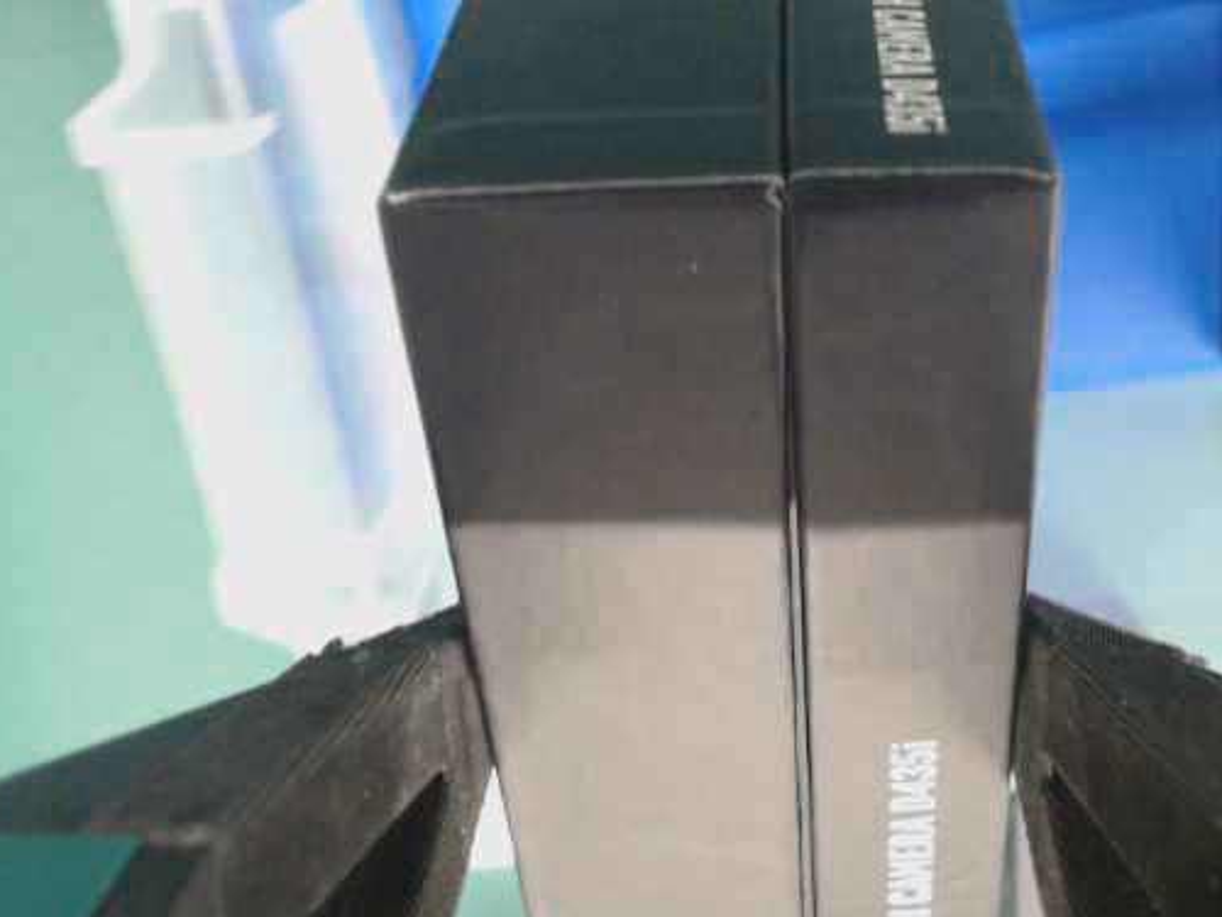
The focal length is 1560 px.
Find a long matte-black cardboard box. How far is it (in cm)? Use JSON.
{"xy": [585, 209], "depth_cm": 11.7}
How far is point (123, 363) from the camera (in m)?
0.395
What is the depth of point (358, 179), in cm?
27.3
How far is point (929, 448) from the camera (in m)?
0.131
